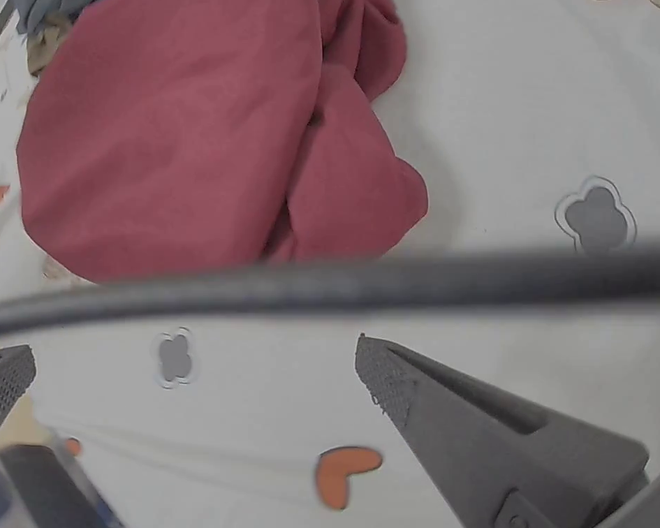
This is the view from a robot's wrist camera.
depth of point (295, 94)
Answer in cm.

Around 16 cm.

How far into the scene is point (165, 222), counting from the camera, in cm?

Around 17 cm.

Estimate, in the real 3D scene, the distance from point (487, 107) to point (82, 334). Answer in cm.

Around 38 cm.

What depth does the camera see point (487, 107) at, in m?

Around 0.22 m.

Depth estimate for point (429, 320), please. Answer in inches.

Around 9 in.

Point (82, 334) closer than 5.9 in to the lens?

Nope.

